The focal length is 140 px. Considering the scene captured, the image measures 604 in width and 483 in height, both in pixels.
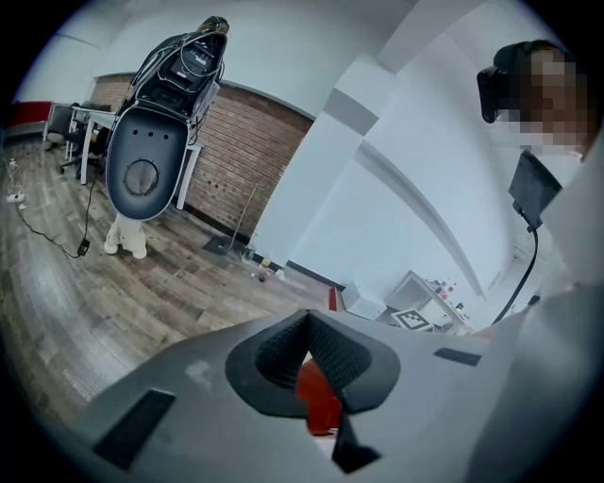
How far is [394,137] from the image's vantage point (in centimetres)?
99.1

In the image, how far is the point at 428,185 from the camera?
1.153m

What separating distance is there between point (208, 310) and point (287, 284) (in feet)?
2.494

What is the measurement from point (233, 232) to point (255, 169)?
0.701 m

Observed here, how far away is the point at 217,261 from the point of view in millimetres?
1077

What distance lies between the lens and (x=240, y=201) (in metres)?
1.344

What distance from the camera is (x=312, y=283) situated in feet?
5.256

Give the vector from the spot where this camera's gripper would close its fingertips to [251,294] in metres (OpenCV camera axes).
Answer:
(-0.420, 0.352, 0.900)

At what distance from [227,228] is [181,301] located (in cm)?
94.4

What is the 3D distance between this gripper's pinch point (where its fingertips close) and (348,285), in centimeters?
171.2

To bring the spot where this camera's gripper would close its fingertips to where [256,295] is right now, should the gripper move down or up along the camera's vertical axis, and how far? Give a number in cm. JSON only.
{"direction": "down", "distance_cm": 36.4}

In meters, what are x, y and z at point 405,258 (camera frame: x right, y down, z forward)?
(1.297, 0.215, 1.642)

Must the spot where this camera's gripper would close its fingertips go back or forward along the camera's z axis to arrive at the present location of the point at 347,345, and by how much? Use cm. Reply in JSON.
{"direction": "back", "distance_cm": 4.5}

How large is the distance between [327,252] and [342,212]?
0.457 m

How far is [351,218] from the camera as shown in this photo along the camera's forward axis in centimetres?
142.3

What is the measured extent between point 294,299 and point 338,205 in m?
0.987

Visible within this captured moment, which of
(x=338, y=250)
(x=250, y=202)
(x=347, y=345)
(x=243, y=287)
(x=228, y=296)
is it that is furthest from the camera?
(x=338, y=250)

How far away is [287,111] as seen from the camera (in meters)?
1.036

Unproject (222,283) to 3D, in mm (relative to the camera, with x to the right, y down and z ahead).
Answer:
(-607, 306, 933)

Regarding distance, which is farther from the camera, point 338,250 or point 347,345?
point 338,250

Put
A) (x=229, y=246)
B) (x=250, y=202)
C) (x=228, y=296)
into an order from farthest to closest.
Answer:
(x=250, y=202), (x=229, y=246), (x=228, y=296)

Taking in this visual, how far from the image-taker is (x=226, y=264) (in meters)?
1.109

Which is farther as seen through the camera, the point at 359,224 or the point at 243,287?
the point at 359,224

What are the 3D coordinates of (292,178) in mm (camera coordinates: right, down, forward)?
(-112, -514, 1108)

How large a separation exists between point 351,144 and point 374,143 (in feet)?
0.717

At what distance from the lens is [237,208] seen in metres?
1.372

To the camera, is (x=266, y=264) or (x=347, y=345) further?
(x=266, y=264)
